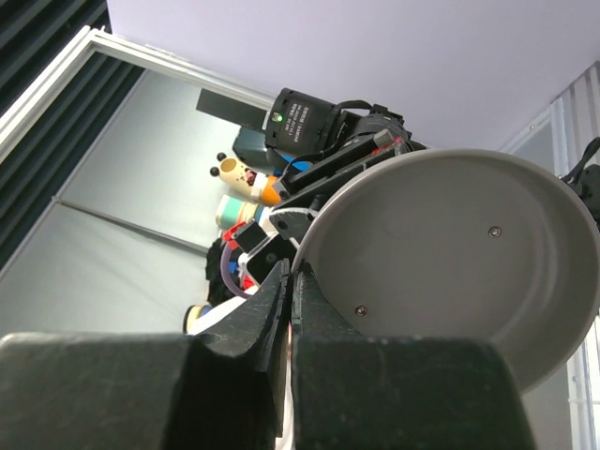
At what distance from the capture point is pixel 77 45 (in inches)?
29.25

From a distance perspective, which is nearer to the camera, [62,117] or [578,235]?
[578,235]

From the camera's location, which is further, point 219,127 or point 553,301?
point 219,127

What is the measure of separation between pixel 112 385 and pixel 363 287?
134mm

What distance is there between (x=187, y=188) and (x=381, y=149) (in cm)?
251.9

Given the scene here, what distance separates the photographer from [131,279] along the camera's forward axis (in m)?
2.26

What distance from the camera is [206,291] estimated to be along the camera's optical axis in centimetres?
234.1

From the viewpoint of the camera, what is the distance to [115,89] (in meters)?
2.62

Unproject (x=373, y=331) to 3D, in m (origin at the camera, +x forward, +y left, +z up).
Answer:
(0.165, -0.030, -0.049)

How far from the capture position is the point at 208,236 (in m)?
2.47

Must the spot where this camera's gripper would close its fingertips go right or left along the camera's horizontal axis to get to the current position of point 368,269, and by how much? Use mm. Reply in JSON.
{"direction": "right", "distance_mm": 31}

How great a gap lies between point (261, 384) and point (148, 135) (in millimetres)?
2938

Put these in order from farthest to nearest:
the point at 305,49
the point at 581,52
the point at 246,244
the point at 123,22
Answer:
1. the point at 123,22
2. the point at 305,49
3. the point at 581,52
4. the point at 246,244

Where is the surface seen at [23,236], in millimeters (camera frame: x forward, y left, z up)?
(2202, 1710, -84)

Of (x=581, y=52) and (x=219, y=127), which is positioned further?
(x=219, y=127)

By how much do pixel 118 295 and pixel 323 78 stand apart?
2011 mm

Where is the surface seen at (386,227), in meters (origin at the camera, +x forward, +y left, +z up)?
(0.148, -0.032, -0.002)

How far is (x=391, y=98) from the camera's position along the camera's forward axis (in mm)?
745

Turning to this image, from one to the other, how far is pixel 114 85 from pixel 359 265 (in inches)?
118.24

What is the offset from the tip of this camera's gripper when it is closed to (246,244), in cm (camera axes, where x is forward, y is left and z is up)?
(14.0, 4.2, 0.2)

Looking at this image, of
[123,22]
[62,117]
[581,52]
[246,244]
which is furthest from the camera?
[62,117]

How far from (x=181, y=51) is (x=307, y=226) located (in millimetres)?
707

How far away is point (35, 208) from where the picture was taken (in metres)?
2.25

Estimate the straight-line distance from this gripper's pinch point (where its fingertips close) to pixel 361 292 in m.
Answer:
0.03

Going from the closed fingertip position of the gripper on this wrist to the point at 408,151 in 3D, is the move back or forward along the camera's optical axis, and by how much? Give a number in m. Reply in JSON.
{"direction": "forward", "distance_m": 0.060}

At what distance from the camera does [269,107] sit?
79.7 cm

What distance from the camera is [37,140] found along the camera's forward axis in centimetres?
210.8
